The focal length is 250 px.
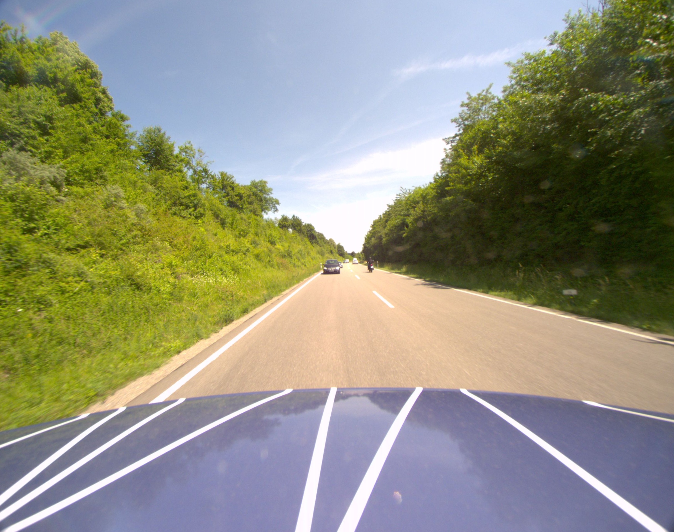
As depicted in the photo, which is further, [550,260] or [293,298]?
[550,260]

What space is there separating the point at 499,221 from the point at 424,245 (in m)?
14.3

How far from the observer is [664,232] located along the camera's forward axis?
8092 millimetres

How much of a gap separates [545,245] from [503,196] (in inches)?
142

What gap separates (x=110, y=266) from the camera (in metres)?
9.14

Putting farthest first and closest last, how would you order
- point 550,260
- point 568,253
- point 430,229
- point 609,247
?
point 430,229
point 550,260
point 568,253
point 609,247

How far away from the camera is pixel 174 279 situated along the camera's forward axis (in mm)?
12397

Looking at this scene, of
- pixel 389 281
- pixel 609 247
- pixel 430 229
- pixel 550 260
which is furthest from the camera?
pixel 430 229

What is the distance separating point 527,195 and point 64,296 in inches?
757

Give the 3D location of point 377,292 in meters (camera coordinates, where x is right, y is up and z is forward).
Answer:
(2.05, -1.33, 12.81)

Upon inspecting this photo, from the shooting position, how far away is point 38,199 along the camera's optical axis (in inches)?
338

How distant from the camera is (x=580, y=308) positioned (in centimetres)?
716

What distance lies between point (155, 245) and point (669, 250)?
2153 cm

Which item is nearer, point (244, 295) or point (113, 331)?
point (113, 331)

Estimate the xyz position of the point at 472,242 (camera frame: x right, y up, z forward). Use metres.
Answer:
(10.40, 1.80, 19.51)

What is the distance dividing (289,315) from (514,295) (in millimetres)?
9106

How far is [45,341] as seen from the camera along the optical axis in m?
5.24

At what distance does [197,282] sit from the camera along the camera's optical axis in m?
12.7

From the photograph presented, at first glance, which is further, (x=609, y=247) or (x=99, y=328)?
(x=609, y=247)

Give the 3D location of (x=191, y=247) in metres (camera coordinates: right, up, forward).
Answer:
(-9.36, 1.19, 16.16)

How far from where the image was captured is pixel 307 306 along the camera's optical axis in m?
9.22

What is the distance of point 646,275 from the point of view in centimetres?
890

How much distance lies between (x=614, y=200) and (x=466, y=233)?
1036cm
